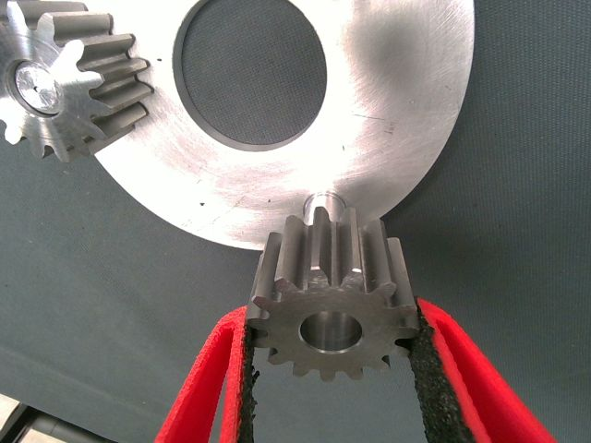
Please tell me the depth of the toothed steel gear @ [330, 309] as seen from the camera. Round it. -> 0.08 m.
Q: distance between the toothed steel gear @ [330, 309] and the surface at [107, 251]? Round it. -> 0.14 m.
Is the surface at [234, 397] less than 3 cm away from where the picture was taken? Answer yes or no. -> No.
